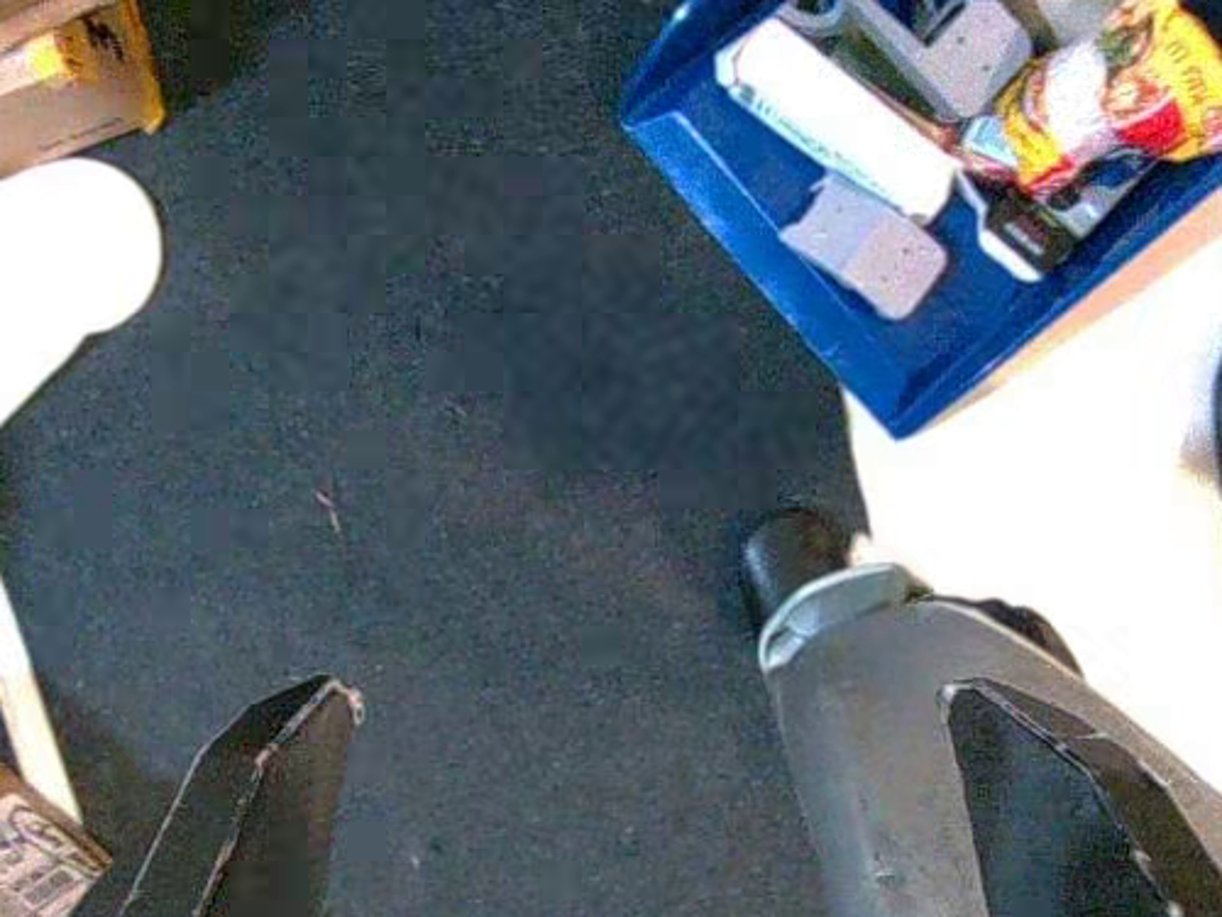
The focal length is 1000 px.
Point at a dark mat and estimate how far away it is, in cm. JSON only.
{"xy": [463, 487], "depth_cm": 65.5}
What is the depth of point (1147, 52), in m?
0.449
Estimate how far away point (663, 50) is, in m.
0.561
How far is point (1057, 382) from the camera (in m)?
0.592
